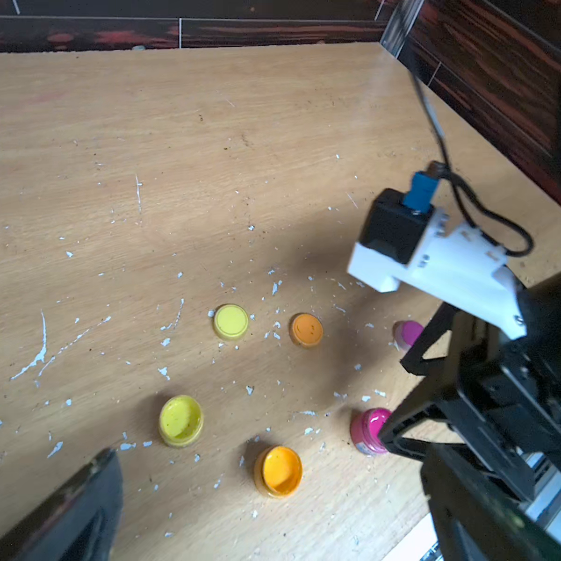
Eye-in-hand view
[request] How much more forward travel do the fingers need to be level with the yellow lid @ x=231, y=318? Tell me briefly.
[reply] About 7.6 inches along the axis.
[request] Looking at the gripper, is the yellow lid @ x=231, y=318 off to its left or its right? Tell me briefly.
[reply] Left, judging by the image.
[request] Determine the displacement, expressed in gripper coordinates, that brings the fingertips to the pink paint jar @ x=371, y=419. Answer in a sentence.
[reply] It's 3.3 inches right, 4.9 inches down and 4.8 inches forward in the gripper's frame.
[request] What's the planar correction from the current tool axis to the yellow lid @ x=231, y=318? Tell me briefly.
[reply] Move the gripper 1.4 inches left and 3.0 inches down.
